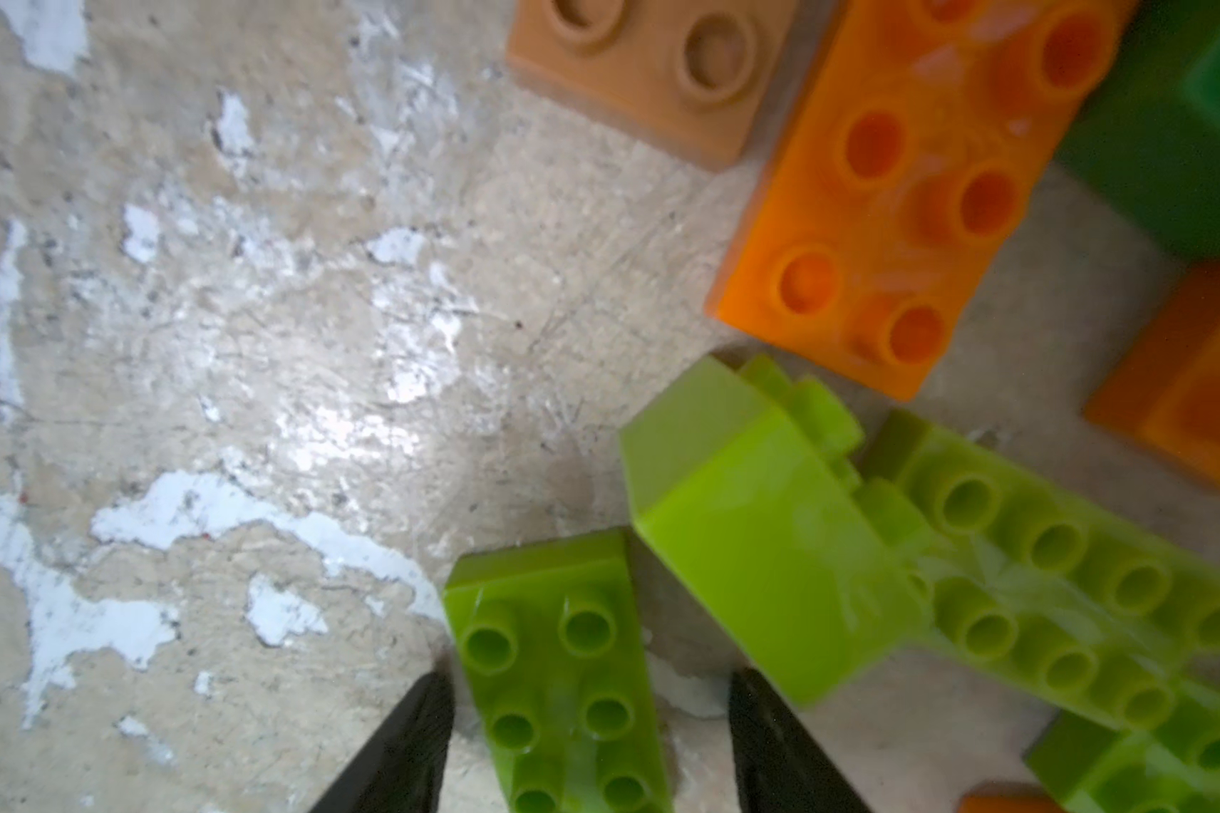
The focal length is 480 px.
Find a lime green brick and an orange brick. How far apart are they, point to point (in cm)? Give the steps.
Lime green brick: at (537, 603), depth ≈ 7.9 cm
Orange brick: at (945, 87), depth ≈ 5.9 cm
Difference in the image plane ≈ 8.5 cm
Depth difference = 7.9 − 5.9 = 2.0 cm
Distance = √(difference in the image plane² + depth difference²) = √(8.5² + 2.0²) = 8.7 cm
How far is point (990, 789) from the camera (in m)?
0.104
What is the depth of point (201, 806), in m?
0.107
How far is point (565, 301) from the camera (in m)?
0.076
